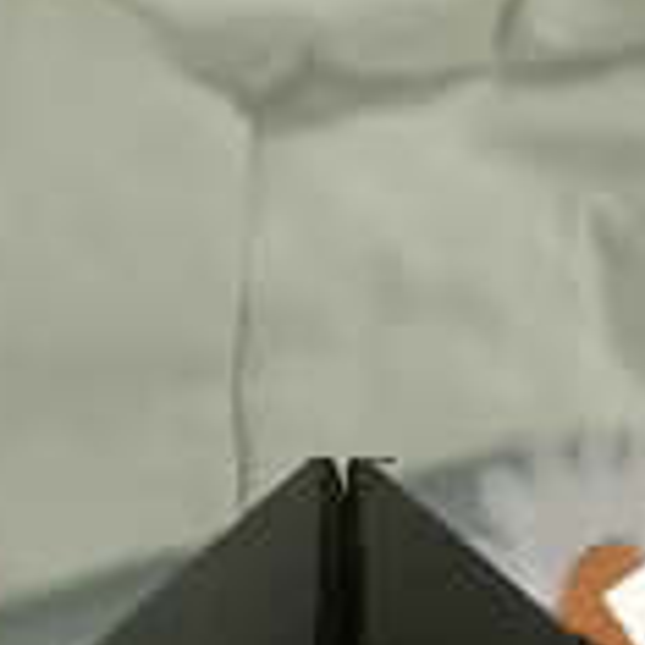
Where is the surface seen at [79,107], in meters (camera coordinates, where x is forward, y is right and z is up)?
(0.299, -0.055, 0.048)

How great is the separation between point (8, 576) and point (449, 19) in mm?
178

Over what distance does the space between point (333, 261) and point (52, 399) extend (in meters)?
0.078

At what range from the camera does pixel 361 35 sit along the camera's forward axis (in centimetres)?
33.4

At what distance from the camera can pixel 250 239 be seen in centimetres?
31.9

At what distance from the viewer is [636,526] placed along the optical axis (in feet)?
1.236

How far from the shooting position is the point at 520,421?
35.8cm

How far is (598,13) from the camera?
37.0cm

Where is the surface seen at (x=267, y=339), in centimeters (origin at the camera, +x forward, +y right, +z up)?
(32.2, -1.3, -0.4)

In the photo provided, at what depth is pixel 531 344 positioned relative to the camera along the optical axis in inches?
14.16

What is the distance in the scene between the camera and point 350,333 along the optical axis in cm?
33.3

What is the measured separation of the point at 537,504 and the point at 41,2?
7.21 inches

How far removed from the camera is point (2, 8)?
0.292 m

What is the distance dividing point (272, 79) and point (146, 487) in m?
0.102

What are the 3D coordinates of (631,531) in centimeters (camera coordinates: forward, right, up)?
(37.6, 8.8, -6.0)

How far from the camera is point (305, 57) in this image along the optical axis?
0.326 metres

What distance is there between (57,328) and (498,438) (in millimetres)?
124

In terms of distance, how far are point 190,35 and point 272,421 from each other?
0.309 ft
